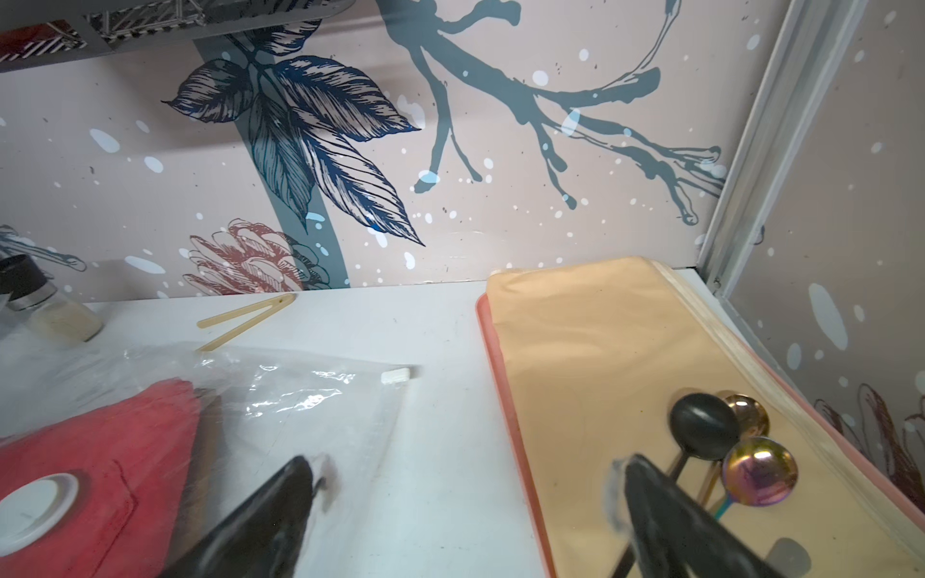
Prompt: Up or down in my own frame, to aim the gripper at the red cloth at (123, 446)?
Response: You'd move down.

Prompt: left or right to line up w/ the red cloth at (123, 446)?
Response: It's left for the red cloth at (123, 446).

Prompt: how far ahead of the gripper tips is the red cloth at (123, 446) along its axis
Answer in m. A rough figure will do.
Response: Estimated 0.13m.

